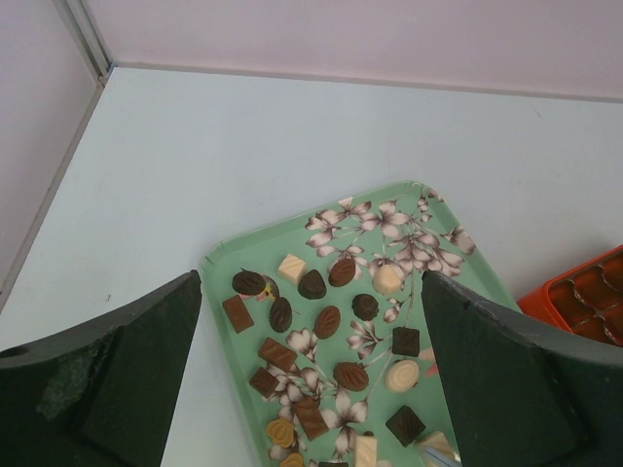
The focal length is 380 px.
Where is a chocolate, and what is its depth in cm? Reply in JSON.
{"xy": [237, 311], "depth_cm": 39.3}
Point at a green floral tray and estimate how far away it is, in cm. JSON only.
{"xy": [401, 226], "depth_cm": 47.0}
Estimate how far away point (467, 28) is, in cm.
54.8
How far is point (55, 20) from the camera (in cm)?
51.3
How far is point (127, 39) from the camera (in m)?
0.582
